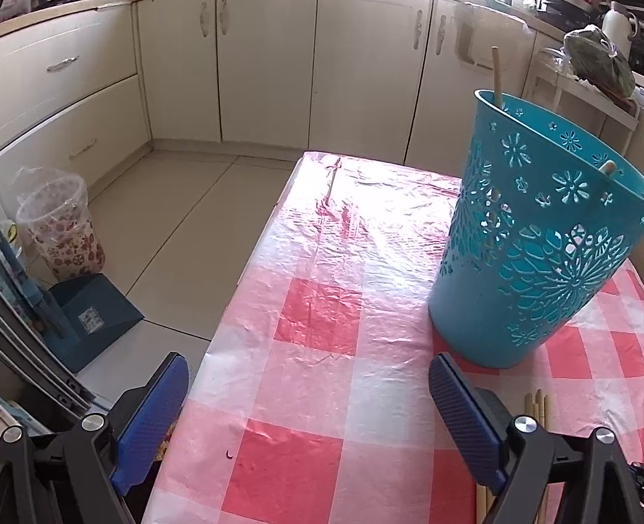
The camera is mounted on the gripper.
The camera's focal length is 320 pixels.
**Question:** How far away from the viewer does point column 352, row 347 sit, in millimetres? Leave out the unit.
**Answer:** 208

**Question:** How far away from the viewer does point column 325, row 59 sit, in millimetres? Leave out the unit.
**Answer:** 949

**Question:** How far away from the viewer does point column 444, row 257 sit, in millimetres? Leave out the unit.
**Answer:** 211

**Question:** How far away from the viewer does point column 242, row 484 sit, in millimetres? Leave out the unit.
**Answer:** 134

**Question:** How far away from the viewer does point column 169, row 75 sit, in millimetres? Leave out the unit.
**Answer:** 1042

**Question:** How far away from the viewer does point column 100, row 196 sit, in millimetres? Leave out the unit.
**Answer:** 1050

